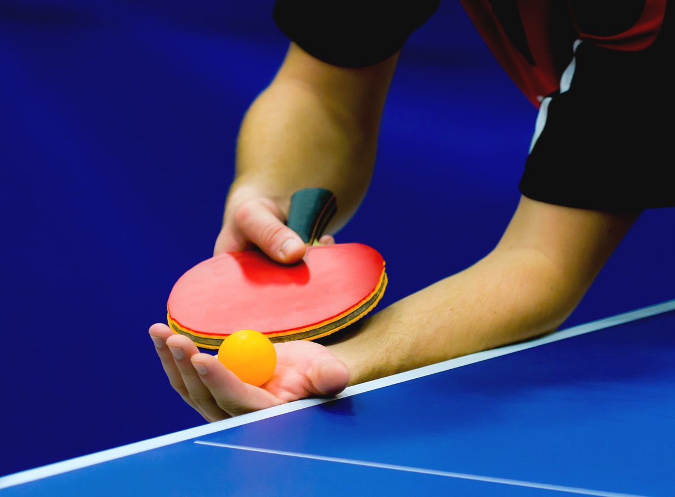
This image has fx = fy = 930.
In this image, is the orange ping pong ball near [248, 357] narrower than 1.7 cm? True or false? False.
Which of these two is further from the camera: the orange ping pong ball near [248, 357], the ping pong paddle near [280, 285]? The ping pong paddle.
